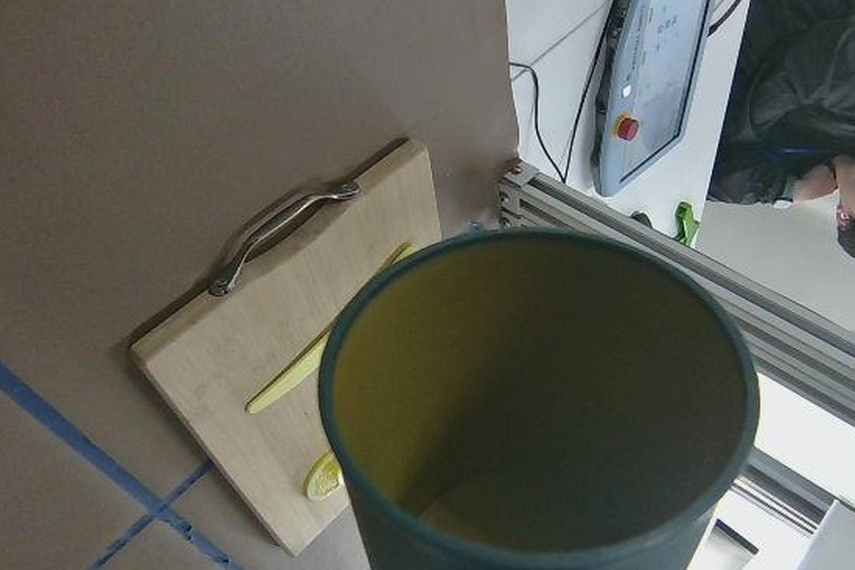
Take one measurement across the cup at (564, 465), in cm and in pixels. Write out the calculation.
Actual span: about 6.9 cm
Edge pixels: (341, 465), (742, 465)
Span in the image = 742 - 341 = 401 px
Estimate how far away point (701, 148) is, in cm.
132.7
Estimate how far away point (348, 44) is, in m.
0.43
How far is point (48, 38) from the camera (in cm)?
30.3
